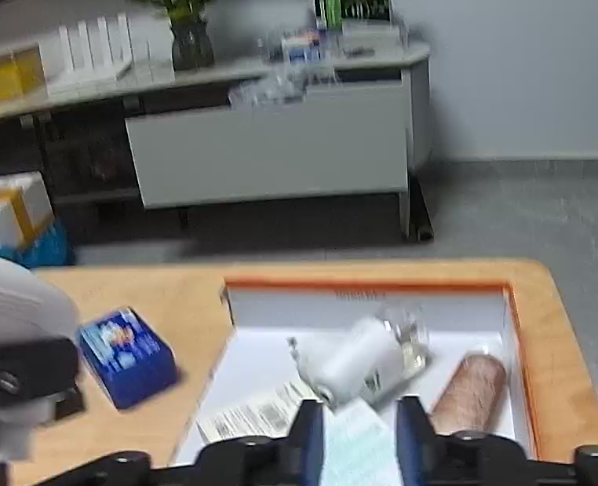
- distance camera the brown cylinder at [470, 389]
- 0.36 m
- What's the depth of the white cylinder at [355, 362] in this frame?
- 0.37 m
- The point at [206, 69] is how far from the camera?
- 1.39 m
